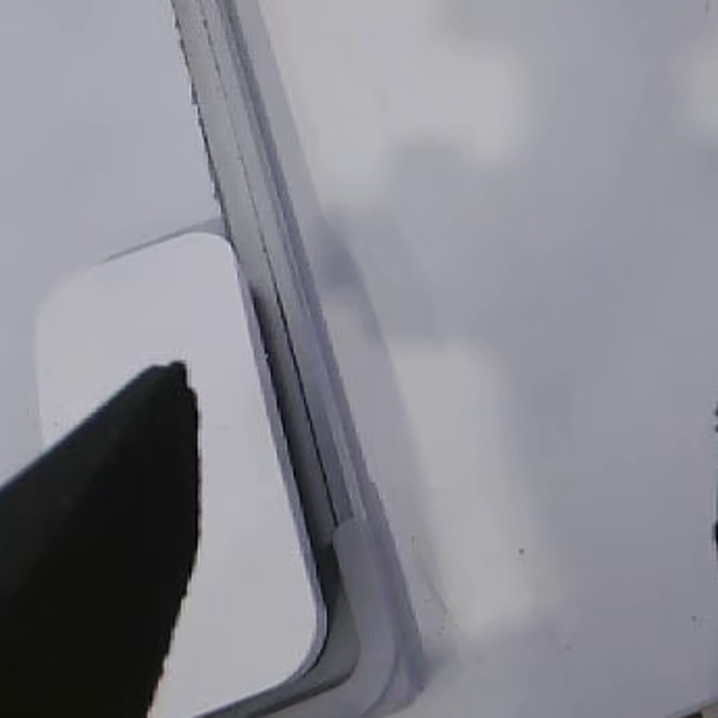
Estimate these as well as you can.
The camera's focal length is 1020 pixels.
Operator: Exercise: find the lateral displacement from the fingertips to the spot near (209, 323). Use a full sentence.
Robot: The TCP must translate sideways to align with the spot near (209, 323), by 7.3 centimetres left.
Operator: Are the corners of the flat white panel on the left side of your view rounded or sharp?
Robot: Rounded
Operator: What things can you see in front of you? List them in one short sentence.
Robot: I see a dark pointed finger, a white panel with rounded corners, a long grey strip or edge beside it, and a pale, smooth surface with soft patches of light.
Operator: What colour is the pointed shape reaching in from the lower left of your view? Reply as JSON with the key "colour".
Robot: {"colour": "black"}
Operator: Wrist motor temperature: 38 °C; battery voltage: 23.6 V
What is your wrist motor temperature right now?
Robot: 38 °C
